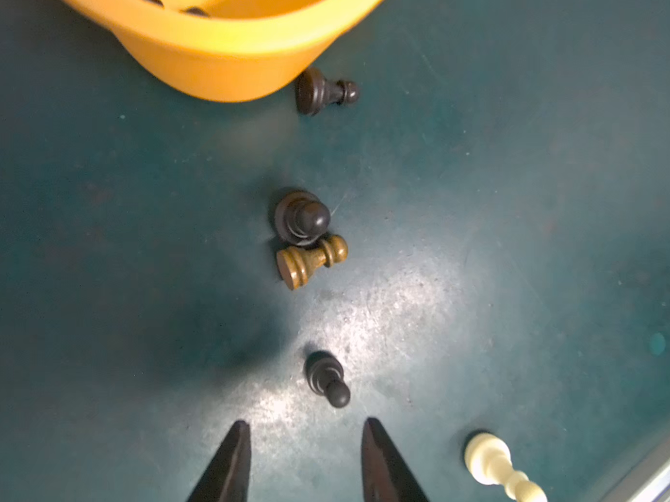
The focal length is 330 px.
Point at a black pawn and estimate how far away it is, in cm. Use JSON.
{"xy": [320, 91], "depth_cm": 11.7}
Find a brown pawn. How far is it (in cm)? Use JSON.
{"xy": [297, 263], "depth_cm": 11.9}
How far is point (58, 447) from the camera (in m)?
0.119
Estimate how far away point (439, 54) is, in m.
0.139
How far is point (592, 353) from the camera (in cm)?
16.8
